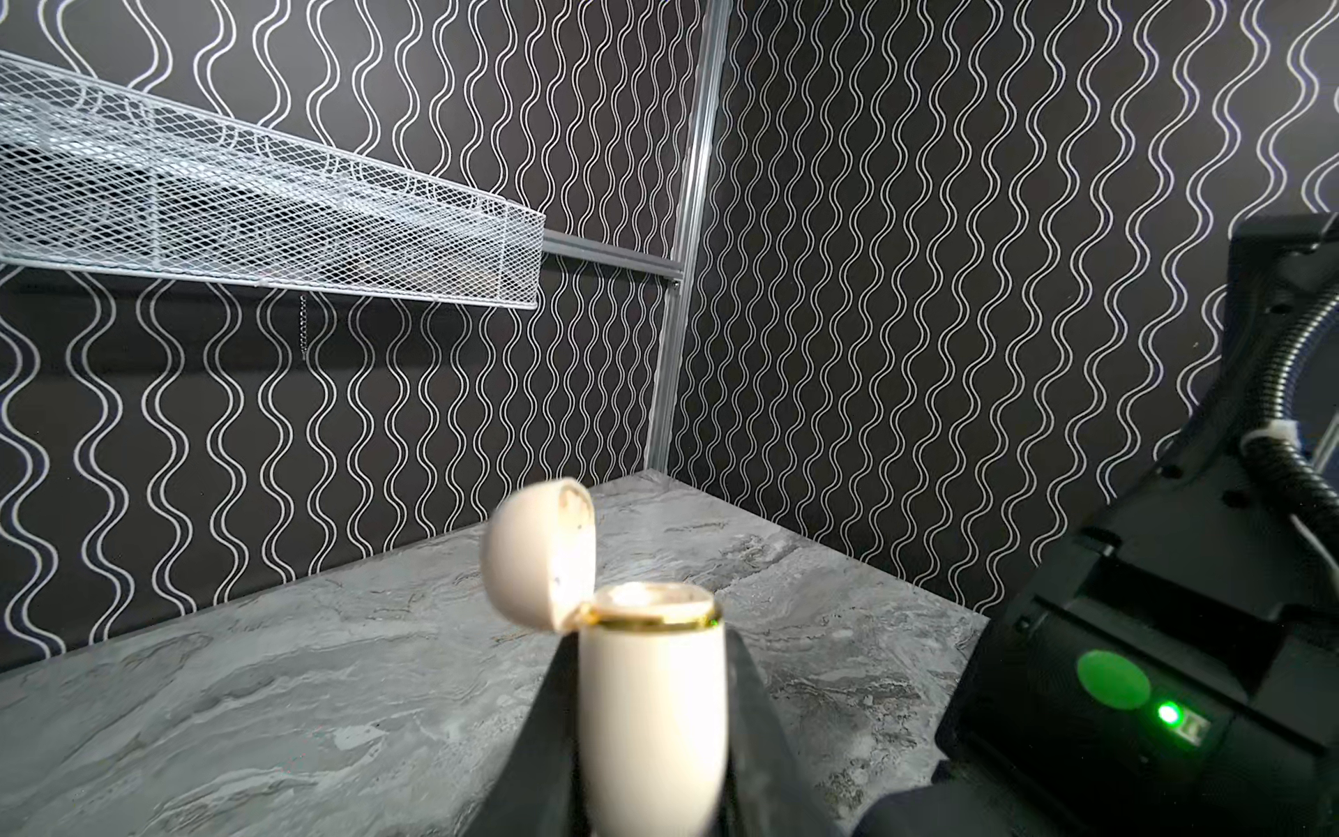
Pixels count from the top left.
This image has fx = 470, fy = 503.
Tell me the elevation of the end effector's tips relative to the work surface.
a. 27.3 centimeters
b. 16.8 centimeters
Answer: a.
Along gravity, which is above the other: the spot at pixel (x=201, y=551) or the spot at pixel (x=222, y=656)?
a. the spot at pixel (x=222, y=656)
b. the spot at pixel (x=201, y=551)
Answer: b.
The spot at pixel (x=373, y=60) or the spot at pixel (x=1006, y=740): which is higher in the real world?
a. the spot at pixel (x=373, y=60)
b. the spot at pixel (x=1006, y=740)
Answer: a.
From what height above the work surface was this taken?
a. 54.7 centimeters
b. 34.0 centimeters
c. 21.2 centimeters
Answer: b.
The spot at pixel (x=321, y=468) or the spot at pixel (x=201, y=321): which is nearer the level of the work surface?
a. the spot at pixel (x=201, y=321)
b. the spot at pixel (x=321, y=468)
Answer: b.
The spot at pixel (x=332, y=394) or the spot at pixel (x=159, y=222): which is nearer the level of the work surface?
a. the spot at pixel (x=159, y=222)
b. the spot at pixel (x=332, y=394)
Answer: b.
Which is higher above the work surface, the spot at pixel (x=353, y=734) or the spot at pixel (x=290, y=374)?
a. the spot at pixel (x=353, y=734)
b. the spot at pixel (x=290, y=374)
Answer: b.
